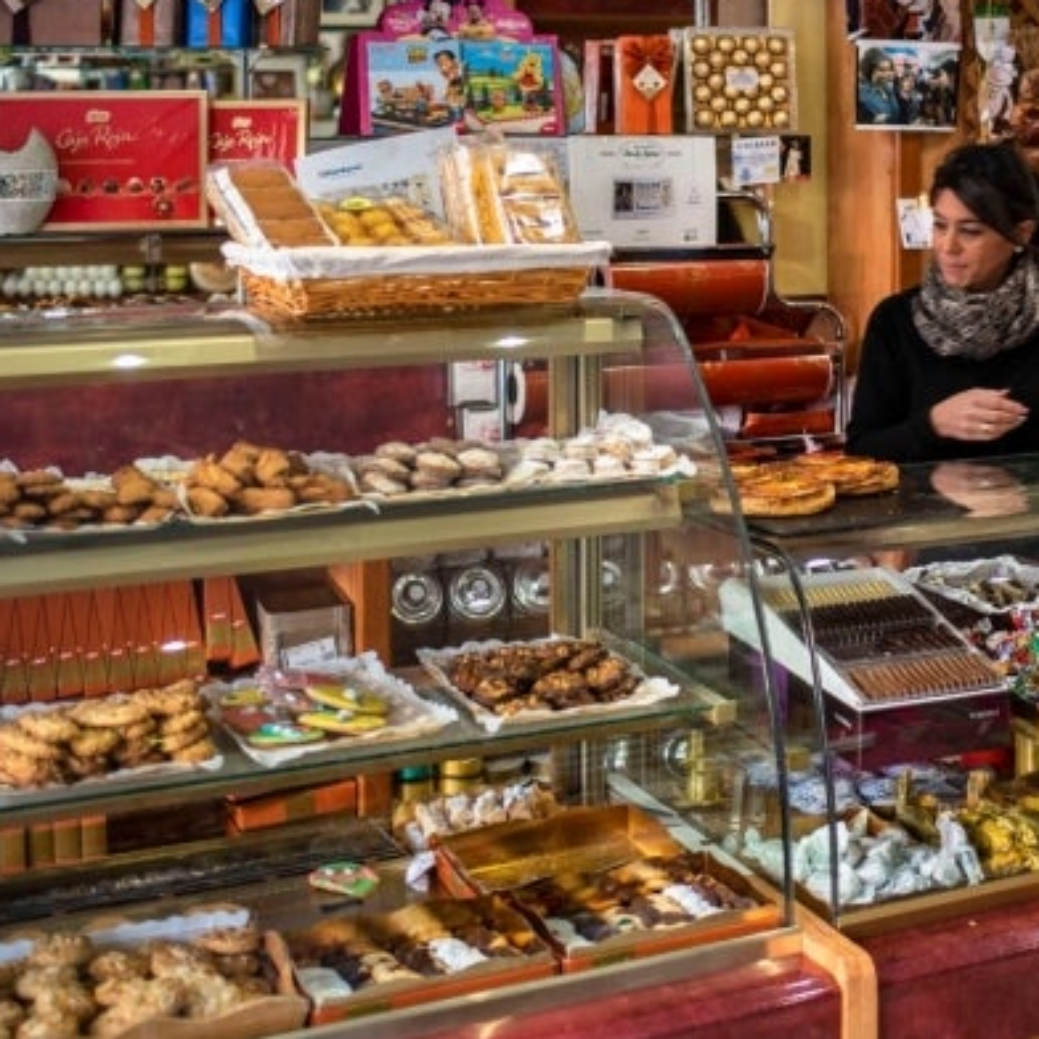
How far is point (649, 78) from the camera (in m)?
4.969
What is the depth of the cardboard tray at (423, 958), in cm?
243.7
